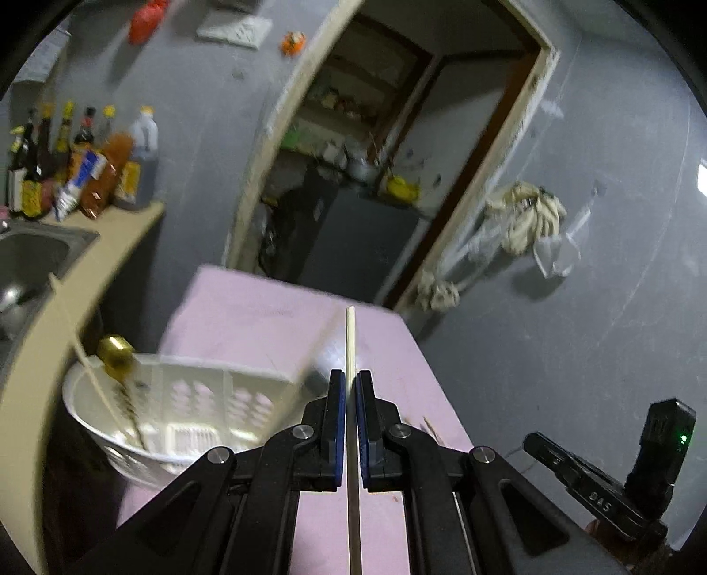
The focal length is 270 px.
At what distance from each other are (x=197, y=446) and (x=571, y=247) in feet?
3.000

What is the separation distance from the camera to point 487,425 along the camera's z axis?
0.800 m

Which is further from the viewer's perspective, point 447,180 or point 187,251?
point 447,180

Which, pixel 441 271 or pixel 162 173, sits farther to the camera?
pixel 441 271

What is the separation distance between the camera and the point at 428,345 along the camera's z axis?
3.709 ft

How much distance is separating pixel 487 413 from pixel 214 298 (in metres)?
0.898

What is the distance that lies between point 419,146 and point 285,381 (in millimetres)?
1705

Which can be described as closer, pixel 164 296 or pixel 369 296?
pixel 164 296

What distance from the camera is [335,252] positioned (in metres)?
1.252

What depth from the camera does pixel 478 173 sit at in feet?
2.727

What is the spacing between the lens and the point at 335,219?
1140mm

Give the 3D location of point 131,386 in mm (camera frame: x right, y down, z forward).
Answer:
(-159, 57, 146)

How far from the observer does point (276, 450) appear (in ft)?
0.231

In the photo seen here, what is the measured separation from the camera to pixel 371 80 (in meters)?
1.450

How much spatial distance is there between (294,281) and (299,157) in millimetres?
1006

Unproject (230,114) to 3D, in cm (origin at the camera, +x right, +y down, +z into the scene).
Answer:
(-28.7, -46.8, 49.0)

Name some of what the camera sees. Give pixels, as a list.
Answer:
- pale wooden chopstick [350, 350]

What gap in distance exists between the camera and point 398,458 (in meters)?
0.074
